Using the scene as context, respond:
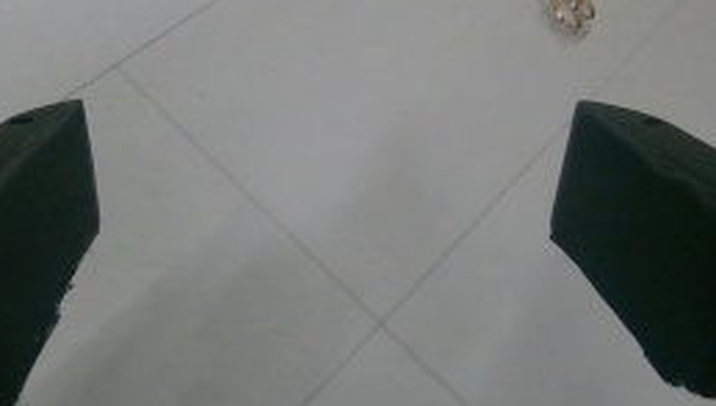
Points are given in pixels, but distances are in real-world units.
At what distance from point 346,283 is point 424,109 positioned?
0.053 meters

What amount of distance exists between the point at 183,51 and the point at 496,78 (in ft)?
0.278

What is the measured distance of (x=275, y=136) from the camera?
148 mm

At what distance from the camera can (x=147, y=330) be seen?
0.122m

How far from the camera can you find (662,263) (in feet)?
0.271

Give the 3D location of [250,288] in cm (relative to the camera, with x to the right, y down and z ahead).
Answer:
(-2.4, 1.9, 13.0)

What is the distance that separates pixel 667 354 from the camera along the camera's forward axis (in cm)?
8.4

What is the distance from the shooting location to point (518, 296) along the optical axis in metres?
0.142

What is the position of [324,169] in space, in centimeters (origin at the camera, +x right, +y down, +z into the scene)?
(-0.9, -0.8, 14.7)

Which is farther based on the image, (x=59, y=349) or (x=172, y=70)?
(x=172, y=70)

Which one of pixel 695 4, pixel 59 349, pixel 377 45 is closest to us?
pixel 59 349

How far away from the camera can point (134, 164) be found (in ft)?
0.451

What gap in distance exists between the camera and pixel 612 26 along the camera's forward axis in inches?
7.24

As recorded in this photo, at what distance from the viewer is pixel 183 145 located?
5.60 inches

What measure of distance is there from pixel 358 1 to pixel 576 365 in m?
0.110

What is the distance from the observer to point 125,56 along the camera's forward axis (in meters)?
0.150

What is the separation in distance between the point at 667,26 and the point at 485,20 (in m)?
0.056

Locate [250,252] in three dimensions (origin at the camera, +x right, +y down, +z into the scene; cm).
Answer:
(-2.5, 1.1, 13.4)

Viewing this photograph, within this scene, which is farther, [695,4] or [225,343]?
[695,4]

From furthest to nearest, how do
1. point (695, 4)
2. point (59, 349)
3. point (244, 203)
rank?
point (695, 4), point (244, 203), point (59, 349)

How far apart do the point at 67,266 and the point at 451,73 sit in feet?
0.377

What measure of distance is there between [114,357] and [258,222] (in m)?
0.043

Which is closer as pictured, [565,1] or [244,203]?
[244,203]
